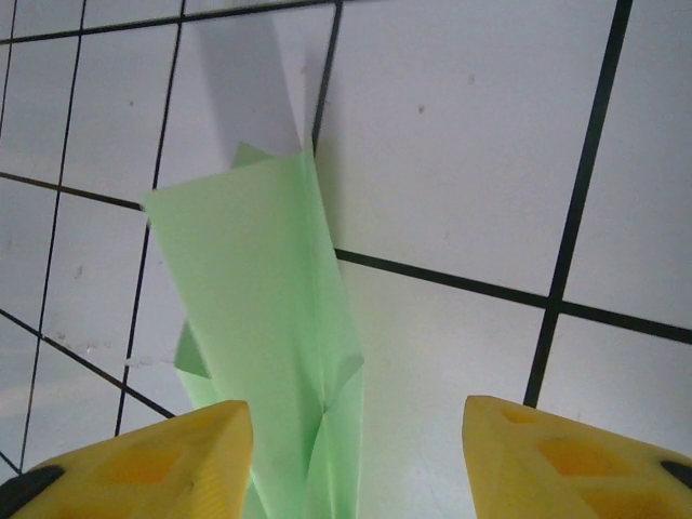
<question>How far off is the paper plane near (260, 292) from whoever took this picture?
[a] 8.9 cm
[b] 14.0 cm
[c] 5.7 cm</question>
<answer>b</answer>
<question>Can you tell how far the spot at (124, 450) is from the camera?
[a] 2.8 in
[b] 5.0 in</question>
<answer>a</answer>
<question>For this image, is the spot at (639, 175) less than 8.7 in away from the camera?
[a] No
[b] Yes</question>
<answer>b</answer>
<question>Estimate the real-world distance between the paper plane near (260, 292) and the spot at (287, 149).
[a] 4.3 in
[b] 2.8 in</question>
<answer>b</answer>
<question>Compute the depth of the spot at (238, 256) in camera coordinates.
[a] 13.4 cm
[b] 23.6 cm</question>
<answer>a</answer>
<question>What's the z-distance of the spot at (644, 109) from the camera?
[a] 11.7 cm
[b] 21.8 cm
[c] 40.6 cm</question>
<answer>a</answer>
